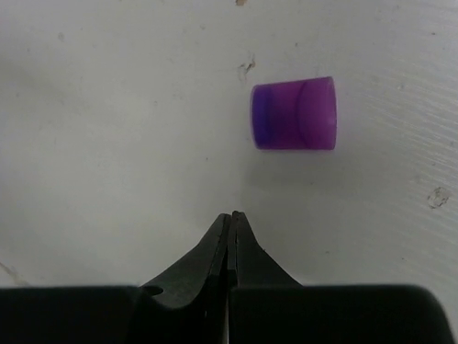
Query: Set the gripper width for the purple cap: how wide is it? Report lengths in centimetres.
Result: It's about 3.2 cm across.
